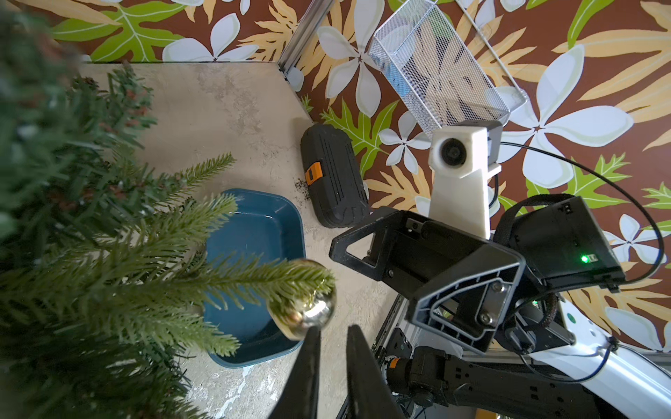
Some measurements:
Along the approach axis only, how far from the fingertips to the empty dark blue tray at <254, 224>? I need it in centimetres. 32.9 cm or so.
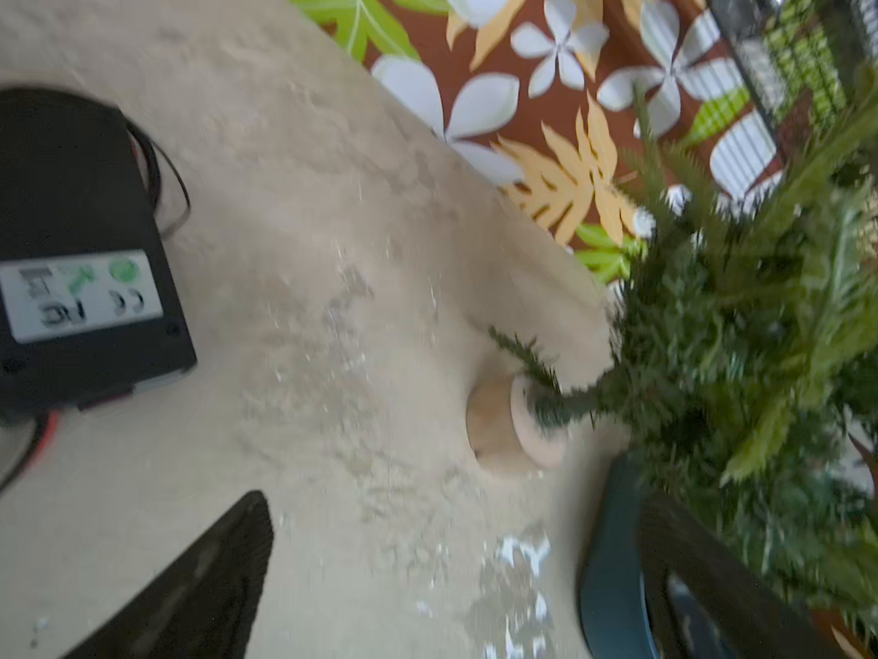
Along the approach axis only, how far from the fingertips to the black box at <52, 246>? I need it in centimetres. 10.6 cm or so.
